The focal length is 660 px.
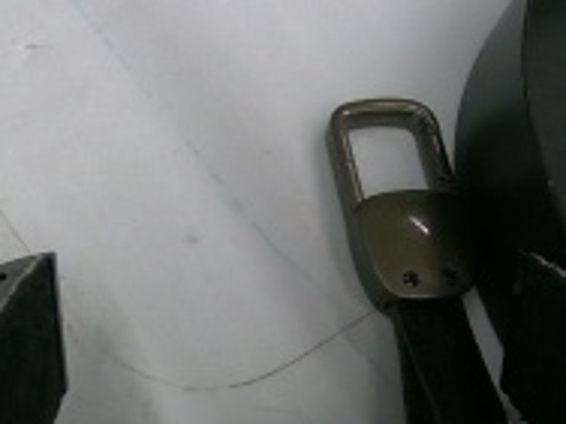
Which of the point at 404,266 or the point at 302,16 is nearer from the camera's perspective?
the point at 404,266

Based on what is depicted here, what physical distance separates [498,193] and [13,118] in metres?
0.09

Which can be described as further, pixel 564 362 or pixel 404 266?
pixel 404 266

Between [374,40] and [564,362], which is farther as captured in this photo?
[374,40]

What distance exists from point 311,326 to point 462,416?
0.097 ft

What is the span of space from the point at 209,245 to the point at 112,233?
0.02 metres

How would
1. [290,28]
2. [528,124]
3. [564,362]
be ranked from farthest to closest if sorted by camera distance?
[290,28]
[528,124]
[564,362]

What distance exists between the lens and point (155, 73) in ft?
0.43

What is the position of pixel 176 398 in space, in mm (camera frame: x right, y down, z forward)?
(-17, 30, 103)

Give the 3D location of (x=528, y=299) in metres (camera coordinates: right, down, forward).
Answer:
(0.031, 0.012, 0.088)

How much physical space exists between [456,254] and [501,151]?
18mm

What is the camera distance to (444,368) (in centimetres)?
10.4

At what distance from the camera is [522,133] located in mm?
106

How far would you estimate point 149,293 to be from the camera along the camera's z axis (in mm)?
110

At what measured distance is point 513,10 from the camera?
0.408ft

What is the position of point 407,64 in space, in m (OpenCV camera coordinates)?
(0.025, -0.030, 0.141)

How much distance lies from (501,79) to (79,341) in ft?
0.27

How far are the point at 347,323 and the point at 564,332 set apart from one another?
0.04 m

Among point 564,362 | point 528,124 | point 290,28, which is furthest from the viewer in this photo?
point 290,28

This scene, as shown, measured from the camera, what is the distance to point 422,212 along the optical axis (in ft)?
0.39

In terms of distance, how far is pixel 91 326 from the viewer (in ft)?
0.35

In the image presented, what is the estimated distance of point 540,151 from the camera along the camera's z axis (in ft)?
0.34

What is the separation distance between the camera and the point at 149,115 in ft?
0.41
